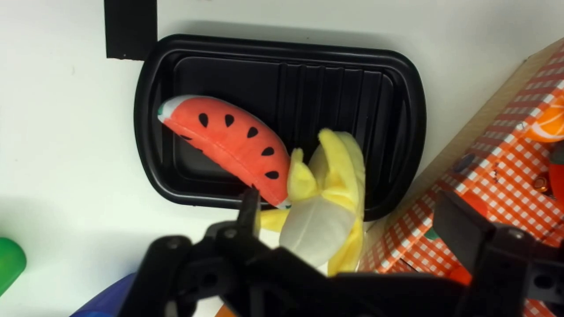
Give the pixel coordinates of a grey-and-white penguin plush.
This image doesn't seem to have a grey-and-white penguin plush in it.
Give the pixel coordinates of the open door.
The camera can't see the open door from here.
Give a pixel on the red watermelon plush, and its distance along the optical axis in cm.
(229, 145), 27.4cm
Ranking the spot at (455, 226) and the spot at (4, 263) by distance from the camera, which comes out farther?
The spot at (4, 263).
